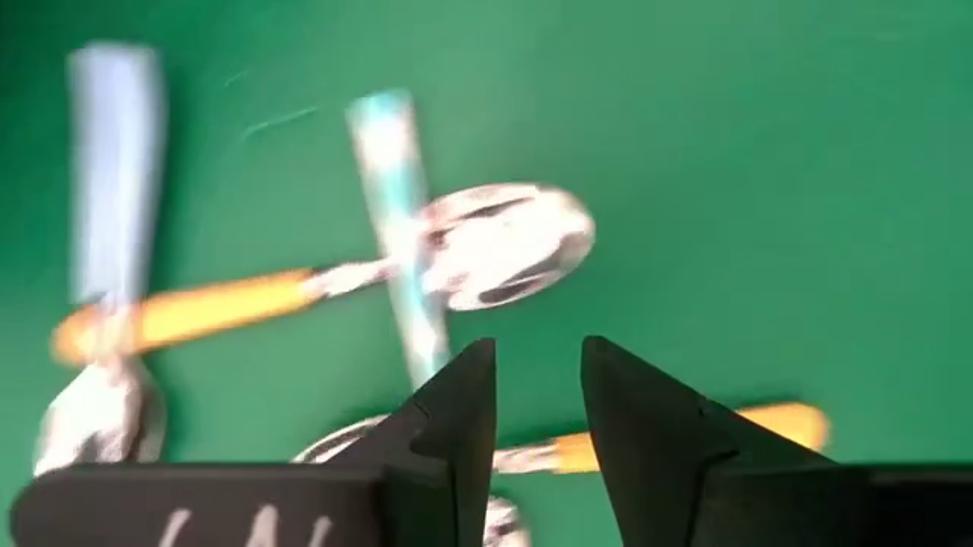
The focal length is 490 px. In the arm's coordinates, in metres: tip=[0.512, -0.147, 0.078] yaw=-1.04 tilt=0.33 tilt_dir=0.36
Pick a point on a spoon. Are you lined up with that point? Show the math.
Spoon: at (502, 246)
Spot straight below the gripper: (509, 325)
Offset right in the picture ≈ -0.003 m
Offset up in the picture ≈ 0.028 m
Picture right, in the arm's axes = (cos(yaw), sin(yaw)) = (cos(-1.04), sin(-1.04)) = (0.506, -0.862)
Picture up, in the arm's axes = (-sin(yaw), cos(yaw)) = (0.862, 0.506)
Move = offset right × picture right + offset up × picture up = -0.003 × (0.506, -0.862) + 0.028 × (0.862, 0.506) = (0.023, 0.017) m
Goal = tip + move = (0.512, -0.147) + (0.023, 0.017) = (0.535, -0.130) m
Distance to move = √(0.023² + 0.017²) = 0.029 m
Lined up (within 0.02 m)? 0.029 ≥ 0.02, so no
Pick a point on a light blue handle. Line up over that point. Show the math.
Light blue handle: at (397, 215)
Spot straight below the gripper: (509, 325)
Offset right in the picture ≈ -0.039 m
Offset up in the picture ≈ 0.040 m
Picture right, in the arm's axes = (cos(yaw), sin(yaw)) = (cos(-1.04), sin(-1.04)) = (0.506, -0.862)
Picture up, in the arm's axes = (-sin(yaw), cos(yaw)) = (0.862, 0.506)
Move = offset right × picture right + offset up × picture up = -0.039 × (0.506, -0.862) + 0.040 × (0.862, 0.506) = (0.015, 0.054) m
Goal = tip + move = (0.512, -0.147) + (0.015, 0.054) = (0.527, -0.093) m
Distance to move = √(0.015² + 0.054²) = 0.056 m
Lined up already (within 0.02 m)? 0.056 ≥ 0.02, so no
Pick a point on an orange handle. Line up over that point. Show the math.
Orange handle: at (199, 309)
Spot straight below the gripper: (509, 325)
Offset right in the picture ≈ -0.110 m
Offset up in the picture ≈ 0.008 m
Picture right, in the arm's axes = (cos(yaw), sin(yaw)) = (cos(-1.04), sin(-1.04)) = (0.506, -0.862)
Picture up, in the arm's axes = (-sin(yaw), cos(yaw)) = (0.862, 0.506)
Move = offset right × picture right + offset up × picture up = -0.110 × (0.506, -0.862) + 0.008 × (0.862, 0.506) = (-0.049, 0.099) m
Goal = tip + move = (0.512, -0.147) + (-0.049, 0.099) = (0.463, -0.048) m
Distance to move = √((-0.049)² + 0.099²) = 0.110 m
Lined up already (within 0.02 m)? 0.110 ≥ 0.02, so no
